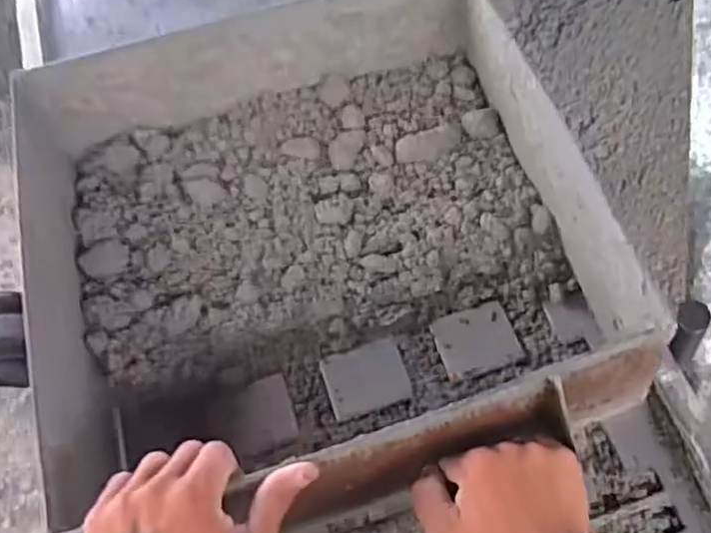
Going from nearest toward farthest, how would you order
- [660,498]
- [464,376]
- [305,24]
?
[660,498], [464,376], [305,24]

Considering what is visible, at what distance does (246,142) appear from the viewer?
796mm

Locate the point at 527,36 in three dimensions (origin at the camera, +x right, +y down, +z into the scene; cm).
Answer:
(49.0, -64.9, 211.6)

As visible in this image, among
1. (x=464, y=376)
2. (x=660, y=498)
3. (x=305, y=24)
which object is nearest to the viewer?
(x=660, y=498)

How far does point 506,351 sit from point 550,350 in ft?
0.137

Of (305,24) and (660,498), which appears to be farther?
(305,24)

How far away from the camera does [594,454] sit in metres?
0.608

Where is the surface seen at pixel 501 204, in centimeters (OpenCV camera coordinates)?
(14.4, -6.1, 72.5)

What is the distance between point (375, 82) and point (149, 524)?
1.755 feet

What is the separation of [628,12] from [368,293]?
1521mm

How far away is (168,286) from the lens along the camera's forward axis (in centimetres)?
71.1

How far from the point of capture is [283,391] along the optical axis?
2.225 feet

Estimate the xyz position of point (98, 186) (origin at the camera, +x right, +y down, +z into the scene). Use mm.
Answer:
(-258, -79, 804)

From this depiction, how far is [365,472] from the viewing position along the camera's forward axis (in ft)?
1.659

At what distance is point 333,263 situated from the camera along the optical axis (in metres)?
0.714

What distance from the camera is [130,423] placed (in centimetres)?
68.8

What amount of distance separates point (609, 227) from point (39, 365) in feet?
1.430

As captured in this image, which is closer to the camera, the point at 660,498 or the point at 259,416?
the point at 660,498

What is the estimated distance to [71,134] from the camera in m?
0.797

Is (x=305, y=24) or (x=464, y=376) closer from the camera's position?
(x=464, y=376)

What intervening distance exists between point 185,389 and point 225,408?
0.039m

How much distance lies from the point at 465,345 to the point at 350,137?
25.6cm

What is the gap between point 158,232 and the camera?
74.7 cm
